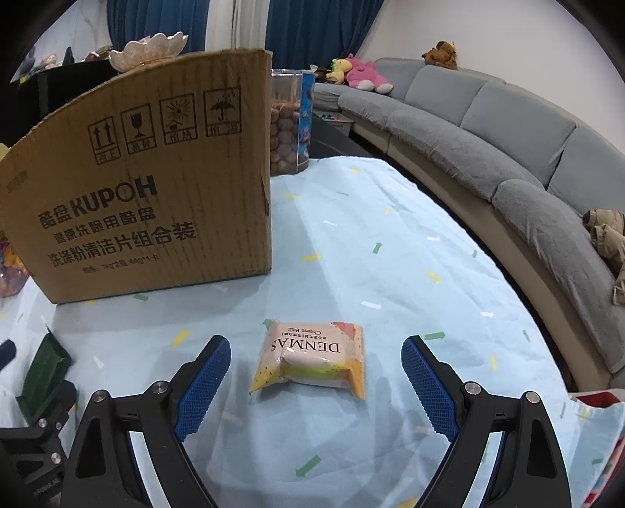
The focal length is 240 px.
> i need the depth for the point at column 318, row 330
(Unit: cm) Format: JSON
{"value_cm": 12.4}
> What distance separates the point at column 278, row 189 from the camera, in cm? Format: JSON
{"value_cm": 26.9}
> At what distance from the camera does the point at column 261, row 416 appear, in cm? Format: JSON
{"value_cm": 11.0}
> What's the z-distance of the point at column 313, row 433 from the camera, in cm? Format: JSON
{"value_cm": 10.6}
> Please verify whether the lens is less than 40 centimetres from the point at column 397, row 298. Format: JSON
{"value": true}
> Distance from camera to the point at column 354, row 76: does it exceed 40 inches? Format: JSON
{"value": true}
